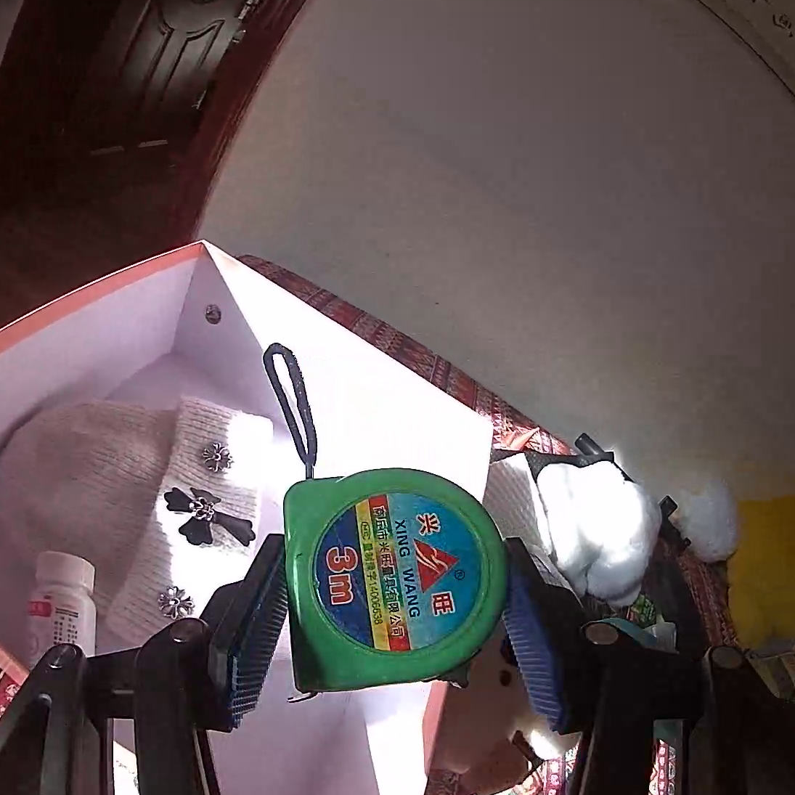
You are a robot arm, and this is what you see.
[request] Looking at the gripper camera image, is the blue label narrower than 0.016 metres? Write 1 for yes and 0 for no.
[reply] 0
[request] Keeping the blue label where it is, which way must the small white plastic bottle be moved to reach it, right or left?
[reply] Right
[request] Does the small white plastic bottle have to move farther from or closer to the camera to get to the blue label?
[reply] Closer
